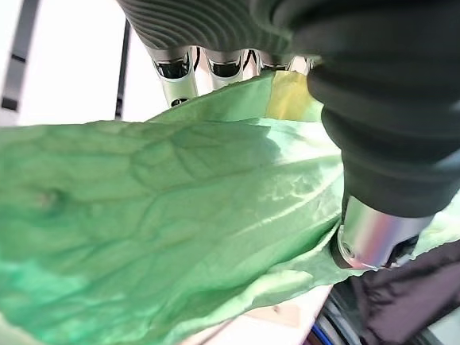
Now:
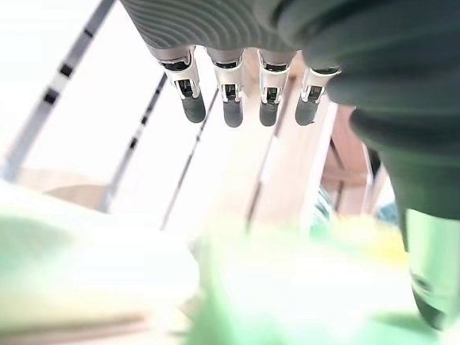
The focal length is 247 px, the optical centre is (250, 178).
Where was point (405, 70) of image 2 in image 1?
on the gripper
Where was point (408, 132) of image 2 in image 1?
on the gripper
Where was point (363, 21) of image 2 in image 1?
on the gripper
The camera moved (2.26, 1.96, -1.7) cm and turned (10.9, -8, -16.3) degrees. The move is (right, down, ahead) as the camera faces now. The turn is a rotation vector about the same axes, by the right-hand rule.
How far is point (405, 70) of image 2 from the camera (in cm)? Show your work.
Same point in image 1: it moves with the camera, so can't triangulate
Depth by eye: about 4.6 cm
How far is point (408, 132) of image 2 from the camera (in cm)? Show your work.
Same point in image 1: it moves with the camera, so can't triangulate
Depth by eye: about 5.5 cm
